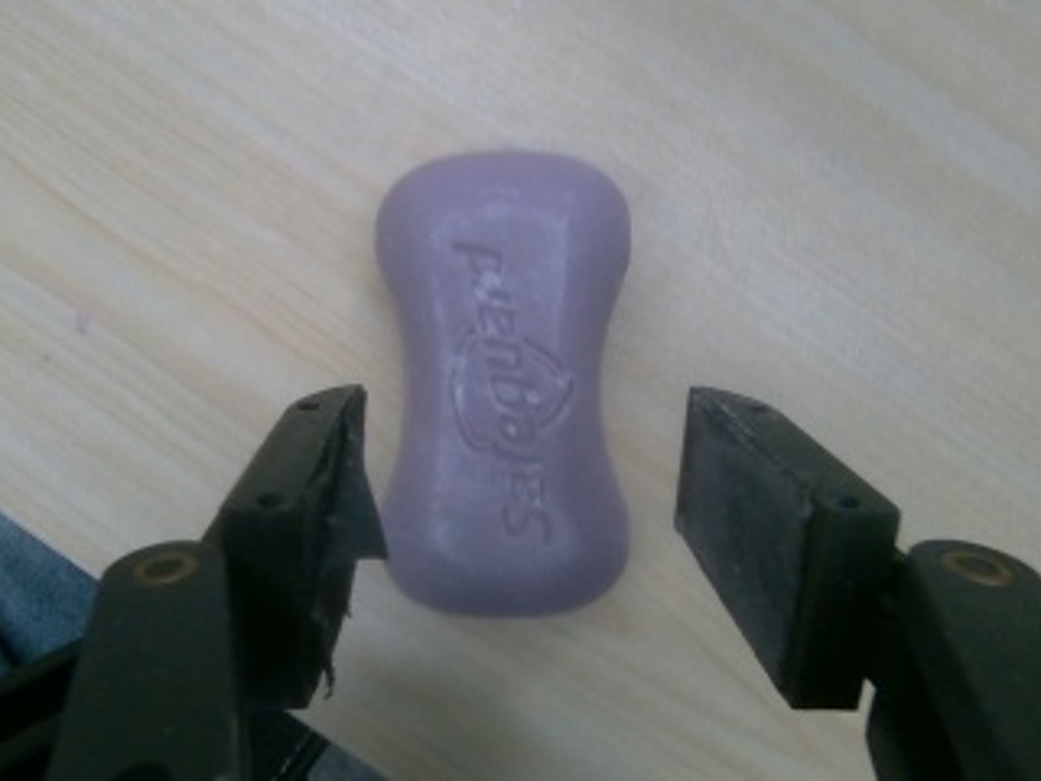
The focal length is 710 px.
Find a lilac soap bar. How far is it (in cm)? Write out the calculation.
Pixel: (502, 222)
Endpoints: (504, 154), (504, 613)
Span in the image = 613 - 154 = 459 px
True span ≈ 9.0 cm
Distance from the camera = focal length * true span / span in the image = 710 * 9.0 / 459 = 13.9 cm
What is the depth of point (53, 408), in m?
0.173
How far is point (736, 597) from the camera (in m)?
0.089
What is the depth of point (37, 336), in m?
0.173
